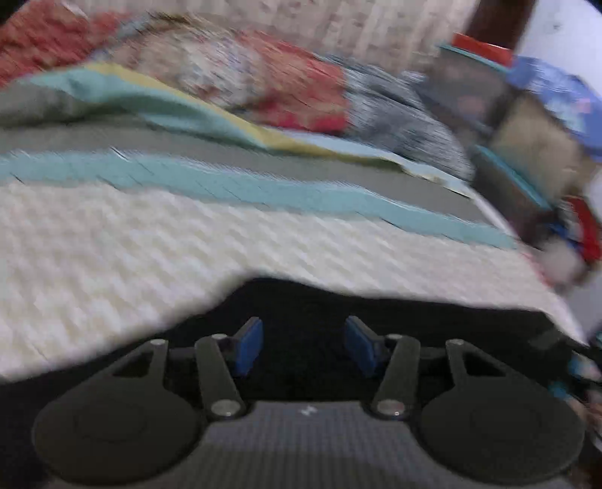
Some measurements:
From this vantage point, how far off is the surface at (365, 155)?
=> Approx. 62.0 cm
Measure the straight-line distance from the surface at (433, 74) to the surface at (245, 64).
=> Approx. 108.3 cm
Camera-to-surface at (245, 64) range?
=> Approx. 49.4 cm
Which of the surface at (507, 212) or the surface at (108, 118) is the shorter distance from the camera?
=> The surface at (108, 118)
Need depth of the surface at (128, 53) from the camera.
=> Approx. 44.2 cm
